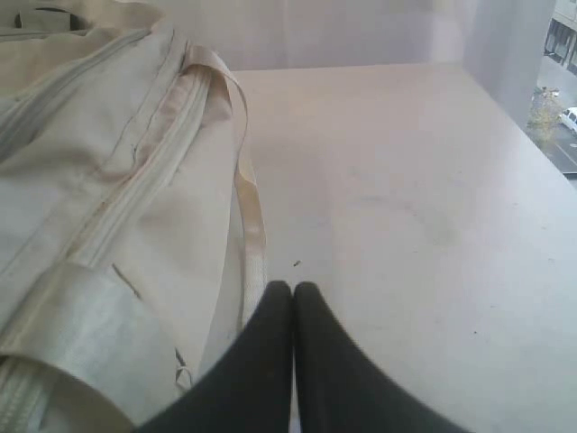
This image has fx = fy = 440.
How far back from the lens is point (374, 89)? about 63 cm
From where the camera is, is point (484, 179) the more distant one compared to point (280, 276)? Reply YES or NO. YES
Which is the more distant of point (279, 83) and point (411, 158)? point (279, 83)
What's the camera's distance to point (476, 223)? about 39 cm
